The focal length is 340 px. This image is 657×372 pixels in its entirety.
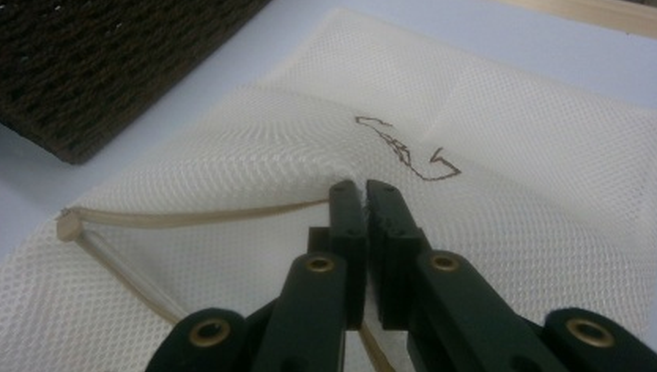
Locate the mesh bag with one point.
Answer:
[506, 191]

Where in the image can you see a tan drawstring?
(191, 218)

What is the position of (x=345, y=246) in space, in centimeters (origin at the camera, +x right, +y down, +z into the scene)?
(0.4, 1.4, 7.9)

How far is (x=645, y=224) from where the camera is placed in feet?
0.70

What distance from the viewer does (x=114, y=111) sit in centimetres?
25.7

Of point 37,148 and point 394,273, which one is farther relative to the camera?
point 37,148

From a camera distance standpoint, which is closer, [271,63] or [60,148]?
[60,148]

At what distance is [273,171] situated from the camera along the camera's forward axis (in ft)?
0.45

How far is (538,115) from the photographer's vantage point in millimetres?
260

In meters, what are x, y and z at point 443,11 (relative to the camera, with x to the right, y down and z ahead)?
(0.112, -0.170, 0.331)

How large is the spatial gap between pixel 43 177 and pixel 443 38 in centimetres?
34.7

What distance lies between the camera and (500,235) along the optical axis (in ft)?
0.48

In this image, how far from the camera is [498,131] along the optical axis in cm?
25.4

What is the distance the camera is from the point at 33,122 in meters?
0.22

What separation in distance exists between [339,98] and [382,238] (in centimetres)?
21.6

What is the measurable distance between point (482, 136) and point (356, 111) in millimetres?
96

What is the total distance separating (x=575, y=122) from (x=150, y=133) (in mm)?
328

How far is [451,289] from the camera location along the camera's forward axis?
6.2 cm

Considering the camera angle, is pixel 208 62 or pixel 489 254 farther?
pixel 208 62
